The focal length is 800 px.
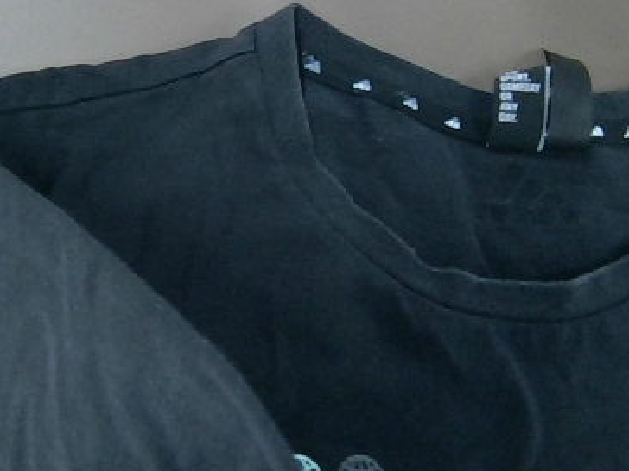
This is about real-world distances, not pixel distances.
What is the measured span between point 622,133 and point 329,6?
0.130m

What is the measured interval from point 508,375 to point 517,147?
8.7cm

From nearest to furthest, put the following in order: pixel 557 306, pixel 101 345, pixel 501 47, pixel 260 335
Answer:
pixel 101 345, pixel 260 335, pixel 557 306, pixel 501 47

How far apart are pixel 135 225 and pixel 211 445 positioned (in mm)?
116

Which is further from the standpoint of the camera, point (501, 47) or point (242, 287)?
point (501, 47)

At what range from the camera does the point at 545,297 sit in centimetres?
30.3

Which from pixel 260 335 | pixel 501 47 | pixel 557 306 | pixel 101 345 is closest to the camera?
pixel 101 345

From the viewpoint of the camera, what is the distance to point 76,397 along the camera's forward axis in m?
0.226

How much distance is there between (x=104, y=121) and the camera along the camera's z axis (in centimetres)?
28.8

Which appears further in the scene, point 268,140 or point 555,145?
point 555,145

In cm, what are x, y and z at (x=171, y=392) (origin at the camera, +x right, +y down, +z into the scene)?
(-3.6, 3.9, 19.9)

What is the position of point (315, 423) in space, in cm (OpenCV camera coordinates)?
(0.0, 6.5, 27.8)

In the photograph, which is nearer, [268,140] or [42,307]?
[42,307]

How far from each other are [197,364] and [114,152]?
0.120 metres

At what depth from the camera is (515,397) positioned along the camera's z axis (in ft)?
0.962

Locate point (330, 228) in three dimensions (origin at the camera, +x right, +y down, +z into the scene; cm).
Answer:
(0.6, -0.3, 29.4)

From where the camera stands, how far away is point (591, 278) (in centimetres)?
31.0

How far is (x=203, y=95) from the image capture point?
297 mm

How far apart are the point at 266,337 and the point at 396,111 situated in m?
0.098

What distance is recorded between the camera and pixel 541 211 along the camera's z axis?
1.048ft

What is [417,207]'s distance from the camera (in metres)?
0.305

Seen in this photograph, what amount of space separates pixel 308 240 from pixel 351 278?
0.021 m

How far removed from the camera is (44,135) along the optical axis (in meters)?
0.280
